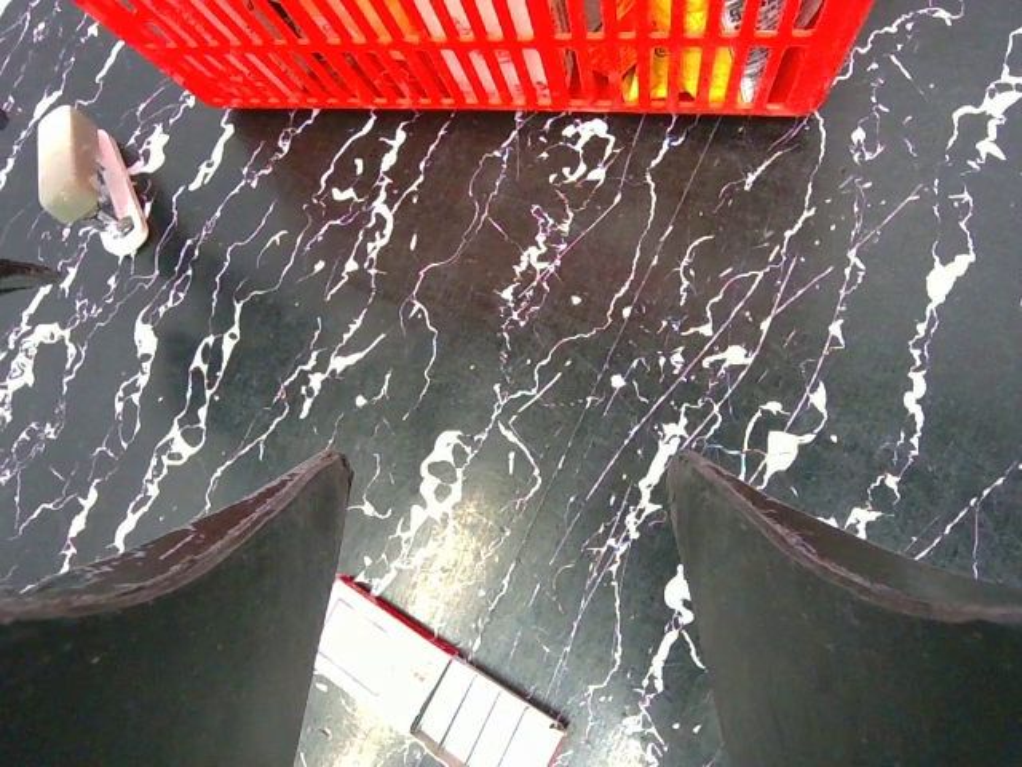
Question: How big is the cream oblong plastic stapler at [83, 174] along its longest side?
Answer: 0.097 metres

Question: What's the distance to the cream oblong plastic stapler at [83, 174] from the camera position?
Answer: 0.373 metres

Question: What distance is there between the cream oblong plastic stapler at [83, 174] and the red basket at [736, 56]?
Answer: 0.372 metres

